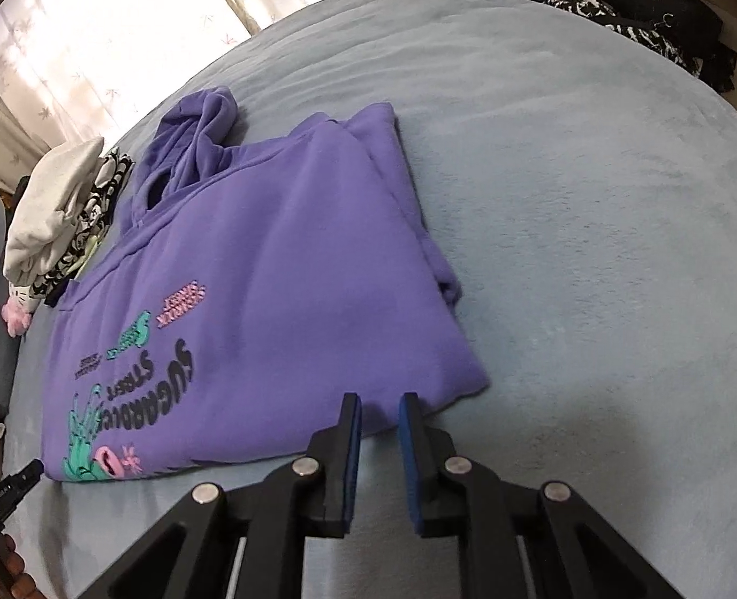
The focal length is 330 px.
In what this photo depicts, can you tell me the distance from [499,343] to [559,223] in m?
0.082

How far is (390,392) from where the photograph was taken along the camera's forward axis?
0.135 metres

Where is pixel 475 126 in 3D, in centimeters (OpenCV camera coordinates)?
(8.3, -13.8, 22.3)

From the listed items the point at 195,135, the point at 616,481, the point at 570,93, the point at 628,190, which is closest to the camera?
the point at 616,481

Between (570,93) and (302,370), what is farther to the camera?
(570,93)

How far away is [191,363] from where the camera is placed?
172 millimetres

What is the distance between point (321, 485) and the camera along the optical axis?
7.3 cm

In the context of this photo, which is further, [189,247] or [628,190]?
[189,247]

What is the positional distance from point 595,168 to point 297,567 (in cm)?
24.8

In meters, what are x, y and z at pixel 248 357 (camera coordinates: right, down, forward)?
(-0.064, 0.031, 0.165)

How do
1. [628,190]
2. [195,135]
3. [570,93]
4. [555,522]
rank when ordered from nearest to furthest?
[555,522] → [628,190] → [570,93] → [195,135]

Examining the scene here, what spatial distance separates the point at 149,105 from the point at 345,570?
1521mm

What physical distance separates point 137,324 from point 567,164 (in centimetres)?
32.8

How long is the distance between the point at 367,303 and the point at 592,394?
11.3 cm

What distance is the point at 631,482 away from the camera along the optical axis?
0.087m

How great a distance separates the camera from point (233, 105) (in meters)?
0.359

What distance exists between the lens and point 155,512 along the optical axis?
0.146m

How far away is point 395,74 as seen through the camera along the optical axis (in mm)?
313

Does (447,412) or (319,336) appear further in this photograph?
(319,336)

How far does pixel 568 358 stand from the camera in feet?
0.412

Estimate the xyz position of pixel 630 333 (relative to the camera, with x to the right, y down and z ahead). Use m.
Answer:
(0.124, 0.014, 0.118)

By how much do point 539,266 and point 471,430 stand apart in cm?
8.9

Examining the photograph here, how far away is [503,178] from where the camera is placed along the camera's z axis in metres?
0.187
